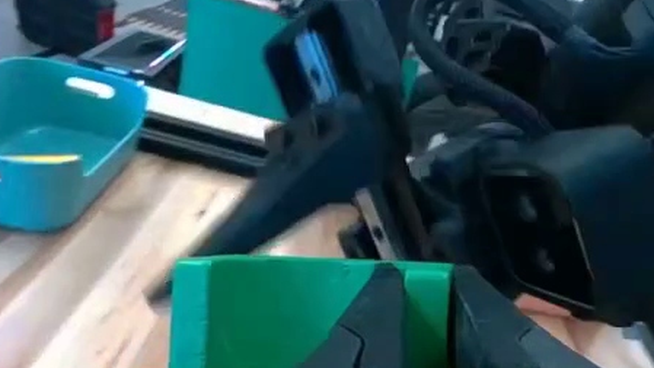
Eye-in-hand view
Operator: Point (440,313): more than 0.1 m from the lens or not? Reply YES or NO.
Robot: NO
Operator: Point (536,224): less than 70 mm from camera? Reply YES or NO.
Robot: NO
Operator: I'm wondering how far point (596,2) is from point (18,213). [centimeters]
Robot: 43.6 cm
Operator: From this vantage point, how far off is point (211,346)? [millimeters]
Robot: 103 mm
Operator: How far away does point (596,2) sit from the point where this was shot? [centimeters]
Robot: 16.7 cm
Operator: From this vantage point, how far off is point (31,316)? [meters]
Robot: 0.358 m
